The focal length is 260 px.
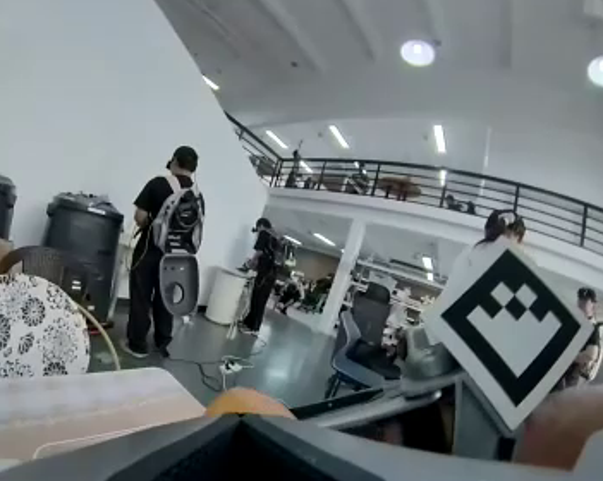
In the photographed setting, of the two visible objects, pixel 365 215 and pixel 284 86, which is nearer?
pixel 365 215

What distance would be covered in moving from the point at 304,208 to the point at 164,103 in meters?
3.83

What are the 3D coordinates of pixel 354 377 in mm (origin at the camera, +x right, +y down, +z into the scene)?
(421, 956, 1733)

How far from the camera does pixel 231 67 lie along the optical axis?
6388mm

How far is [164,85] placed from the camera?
2.39m

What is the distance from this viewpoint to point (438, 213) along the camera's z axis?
449.1cm

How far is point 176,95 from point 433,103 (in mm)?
5569

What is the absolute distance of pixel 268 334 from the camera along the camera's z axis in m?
3.55

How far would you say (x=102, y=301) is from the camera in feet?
5.09

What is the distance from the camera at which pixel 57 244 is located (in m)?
1.26

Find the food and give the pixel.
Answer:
(244, 406)

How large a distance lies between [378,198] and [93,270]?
476.5 cm

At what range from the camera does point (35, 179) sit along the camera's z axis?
4.856ft

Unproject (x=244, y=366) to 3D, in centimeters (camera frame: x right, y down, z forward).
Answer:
(-48.5, 115.6, 214.6)

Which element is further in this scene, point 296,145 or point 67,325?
point 296,145

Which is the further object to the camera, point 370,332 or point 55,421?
point 370,332

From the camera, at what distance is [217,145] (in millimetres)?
3155

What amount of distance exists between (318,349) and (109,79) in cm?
424.2
